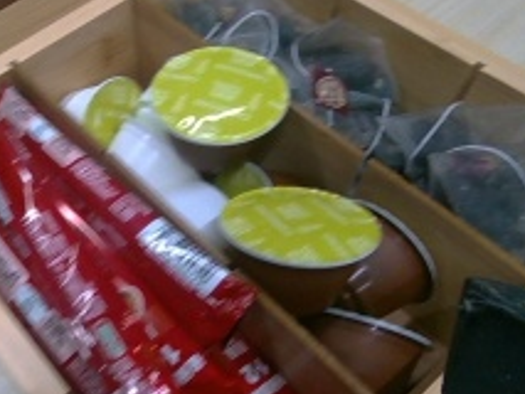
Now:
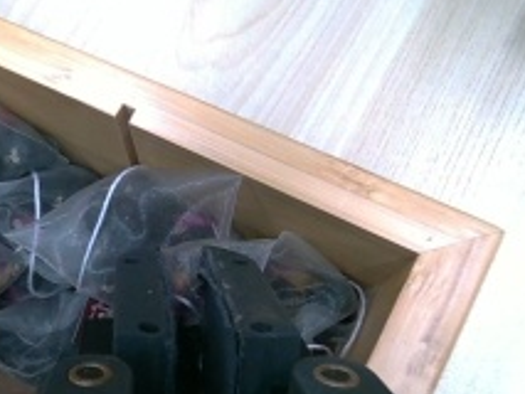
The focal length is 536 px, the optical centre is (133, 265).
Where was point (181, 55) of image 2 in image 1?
hidden
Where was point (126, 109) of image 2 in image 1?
[480, 64]
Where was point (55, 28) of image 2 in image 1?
hidden
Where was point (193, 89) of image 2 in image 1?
hidden
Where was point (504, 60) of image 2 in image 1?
out of view
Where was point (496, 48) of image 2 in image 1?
out of view
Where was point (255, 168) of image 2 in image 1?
out of view
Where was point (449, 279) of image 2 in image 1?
out of view
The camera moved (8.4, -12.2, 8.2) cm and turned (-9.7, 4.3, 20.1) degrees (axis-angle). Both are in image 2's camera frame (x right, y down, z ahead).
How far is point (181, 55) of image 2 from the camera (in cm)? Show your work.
In image 1: hidden, so can't triangulate
Depth by eye ≈ 20.8 cm
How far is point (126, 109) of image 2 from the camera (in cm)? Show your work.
In image 1: (480, 64)
Lens distortion: small
Corrected for the turn = (480, 64) rotated by (9.7, -4.3, -20.1) degrees = (348, -146)
Shift in y = -146 - 109 = -255 px
Pixels from centre = -146 - 265 = -411 px
Depth = (focal length × move down - pixels from centre × move ahead) / shift = (536 × (-12.2) - (-411) × 8.2) / (-255) = (-6539.2 - (-3370.2)) / (-255) = -3169 / (-255) = 12.4 cm
